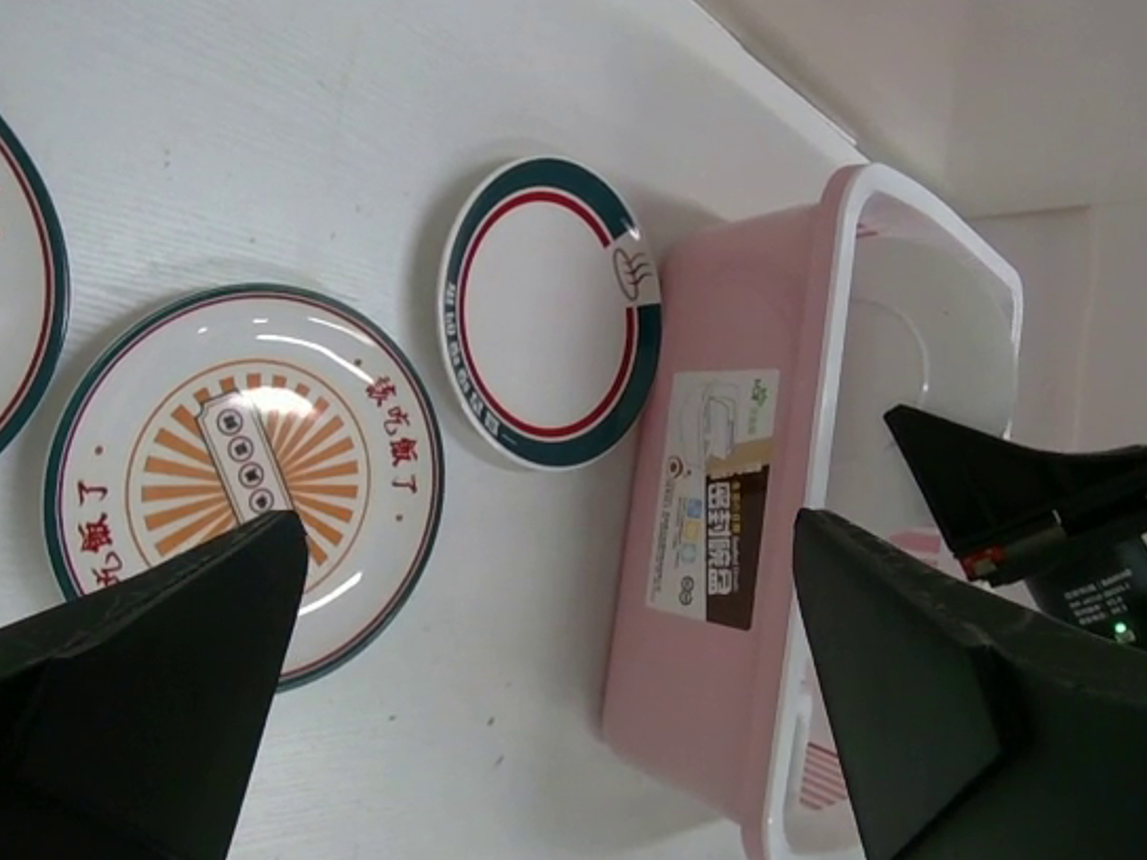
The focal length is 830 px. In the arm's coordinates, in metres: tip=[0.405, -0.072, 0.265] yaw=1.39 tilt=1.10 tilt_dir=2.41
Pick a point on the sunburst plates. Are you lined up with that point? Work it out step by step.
Sunburst plates: pixel (243, 473)
Where the gripper would land, going straight down: (115, 471)
Offset right in the image: about 0.053 m
Offset up in the image: about -0.004 m
Image right, in the arm's axes = (cos(yaw), sin(yaw)) = (cos(1.39), sin(1.39)) = (0.180, 0.984)
Image up, in the arm's axes = (-sin(yaw), cos(yaw)) = (-0.984, 0.180)
Move = offset right * image right + offset up * image up = 0.053 * (0.180, 0.984) + (-0.004) * (-0.984, 0.180) = (0.013, 0.051) m
Goal = tip + move = (0.405, -0.072) + (0.013, 0.051) = (0.418, -0.021) m
Length of the move = sqrt(0.013^2 + 0.051^2) = 0.053 m
Lined up (within 0.02 m)? 0.053 >= 0.02, so no
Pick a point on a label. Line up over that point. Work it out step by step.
Label: pixel (728, 492)
Where the gripper would land, going straight down: (115, 471)
Offset right in the image: about 0.303 m
Offset up in the image: about -0.025 m
Image right, in the arm's axes = (cos(yaw), sin(yaw)) = (cos(1.39), sin(1.39)) = (0.180, 0.984)
Image up, in the arm's axes = (-sin(yaw), cos(yaw)) = (-0.984, 0.180)
Move = offset right * image right + offset up * image up = 0.303 * (0.180, 0.984) + (-0.025) * (-0.984, 0.180) = (0.079, 0.294) m
Goal = tip + move = (0.405, -0.072) + (0.079, 0.294) = (0.484, 0.222) m
Length of the move = sqrt(0.079^2 + 0.294^2) = 0.304 m
Lined up before the move (within 0.02 m)? 0.304 >= 0.02, so no
